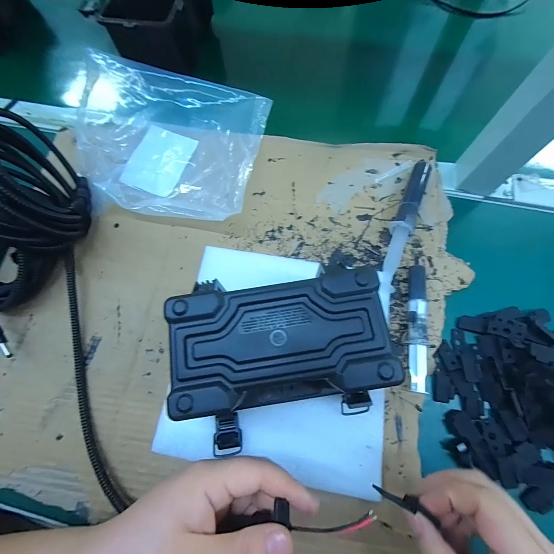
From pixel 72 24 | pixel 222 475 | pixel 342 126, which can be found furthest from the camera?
pixel 342 126

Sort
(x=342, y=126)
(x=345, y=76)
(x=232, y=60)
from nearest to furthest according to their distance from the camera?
(x=232, y=60)
(x=345, y=76)
(x=342, y=126)

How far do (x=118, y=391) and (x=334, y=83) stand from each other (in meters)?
1.48

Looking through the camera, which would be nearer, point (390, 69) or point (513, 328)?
point (513, 328)

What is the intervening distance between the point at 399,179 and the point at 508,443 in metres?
0.28

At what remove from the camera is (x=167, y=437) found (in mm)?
254

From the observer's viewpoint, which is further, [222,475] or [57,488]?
[57,488]

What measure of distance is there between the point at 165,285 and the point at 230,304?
0.14 meters

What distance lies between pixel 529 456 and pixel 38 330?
486 millimetres

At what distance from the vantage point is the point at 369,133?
145.8 centimetres

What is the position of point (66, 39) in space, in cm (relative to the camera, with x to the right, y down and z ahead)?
(-38.6, -43.6, 52.2)

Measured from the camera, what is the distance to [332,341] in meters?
0.20

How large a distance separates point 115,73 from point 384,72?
1.27 meters

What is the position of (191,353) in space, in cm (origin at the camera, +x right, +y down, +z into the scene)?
(-6.0, 5.3, 19.9)

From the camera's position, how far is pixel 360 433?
0.25 meters

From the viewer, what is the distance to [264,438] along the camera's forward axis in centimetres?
24.7

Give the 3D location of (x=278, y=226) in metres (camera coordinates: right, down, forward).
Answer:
(0.002, -0.058, 0.328)

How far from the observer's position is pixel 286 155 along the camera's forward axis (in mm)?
356

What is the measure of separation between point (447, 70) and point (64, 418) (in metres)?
0.89

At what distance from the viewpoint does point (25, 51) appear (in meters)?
0.48

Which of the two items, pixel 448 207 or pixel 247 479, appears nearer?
pixel 247 479

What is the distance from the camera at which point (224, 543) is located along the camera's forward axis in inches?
6.13

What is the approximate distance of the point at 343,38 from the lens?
115.3 cm
